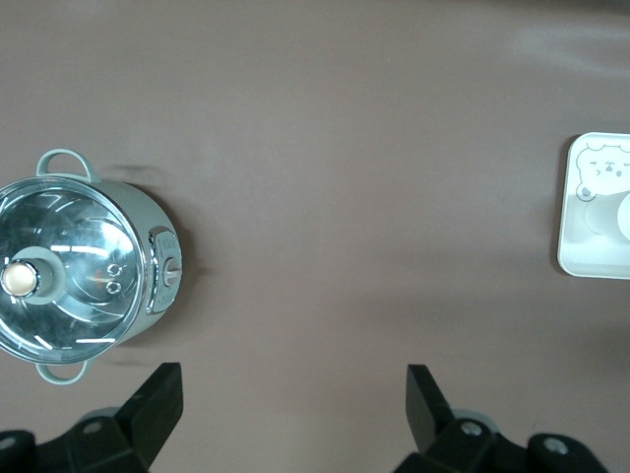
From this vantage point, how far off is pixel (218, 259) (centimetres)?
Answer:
61.0 centimetres.
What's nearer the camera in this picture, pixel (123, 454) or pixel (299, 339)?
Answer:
Pixel (123, 454).
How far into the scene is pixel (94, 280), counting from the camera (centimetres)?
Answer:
54.1 centimetres.
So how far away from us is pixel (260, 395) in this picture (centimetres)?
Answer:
62.4 centimetres.
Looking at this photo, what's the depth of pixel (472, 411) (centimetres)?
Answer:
61.7 centimetres.
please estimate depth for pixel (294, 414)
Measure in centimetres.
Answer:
62.5 centimetres.
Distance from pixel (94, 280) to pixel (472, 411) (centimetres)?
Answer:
61.8 centimetres.
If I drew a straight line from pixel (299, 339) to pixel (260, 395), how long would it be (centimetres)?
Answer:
11.5 centimetres.
